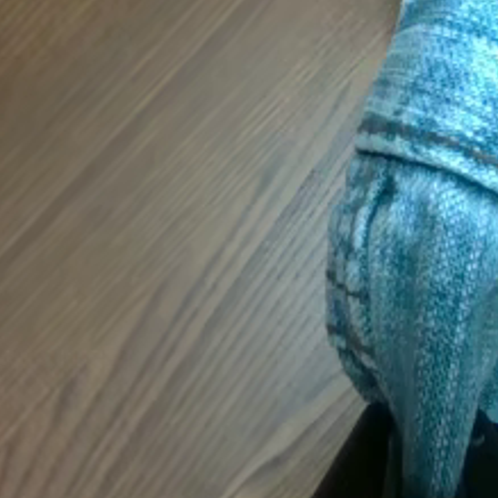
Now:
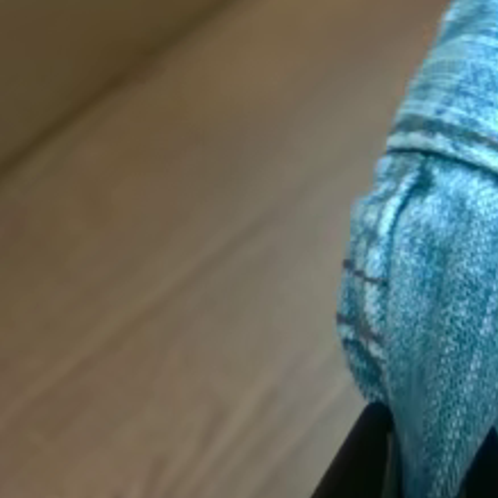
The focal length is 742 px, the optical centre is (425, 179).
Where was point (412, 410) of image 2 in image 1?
on the gripper
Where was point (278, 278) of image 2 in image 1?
[113, 231]
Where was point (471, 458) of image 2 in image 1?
on the gripper
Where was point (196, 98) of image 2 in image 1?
out of view
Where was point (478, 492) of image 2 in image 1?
on the gripper
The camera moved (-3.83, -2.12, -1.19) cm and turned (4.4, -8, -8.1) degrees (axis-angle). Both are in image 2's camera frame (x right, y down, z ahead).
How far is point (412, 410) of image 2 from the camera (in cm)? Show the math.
In image 1: it moves with the camera, so can't triangulate
Estimated depth ≈ 8.2 cm
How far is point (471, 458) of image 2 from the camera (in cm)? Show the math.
In image 1: it moves with the camera, so can't triangulate
Estimated depth ≈ 7.7 cm
